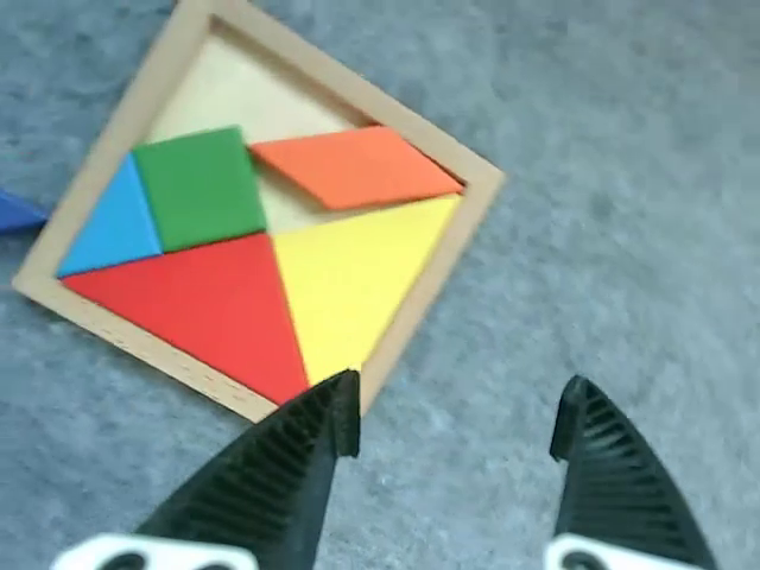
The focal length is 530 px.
Operator: How wide should I open the fingers to get around the green square?
1: 3.5 cm 2: 7.2 cm 3: 14.8 cm 4: 30.4 cm
Robot: 1
